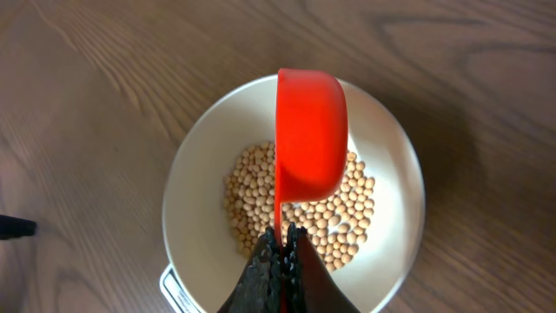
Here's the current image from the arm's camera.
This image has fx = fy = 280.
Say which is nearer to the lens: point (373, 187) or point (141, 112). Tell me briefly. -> point (373, 187)
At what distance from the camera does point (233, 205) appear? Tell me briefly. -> I'd say 24 centimetres.
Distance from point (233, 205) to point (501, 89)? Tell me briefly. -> It's about 25 centimetres.
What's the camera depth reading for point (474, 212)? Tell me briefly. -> 22 centimetres, roughly.
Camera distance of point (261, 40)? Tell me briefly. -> Around 35 centimetres.
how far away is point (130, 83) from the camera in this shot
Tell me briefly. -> That's 41 centimetres.
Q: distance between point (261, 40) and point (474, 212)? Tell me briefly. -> Approximately 29 centimetres.
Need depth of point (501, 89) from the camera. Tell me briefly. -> Estimated at 24 centimetres.
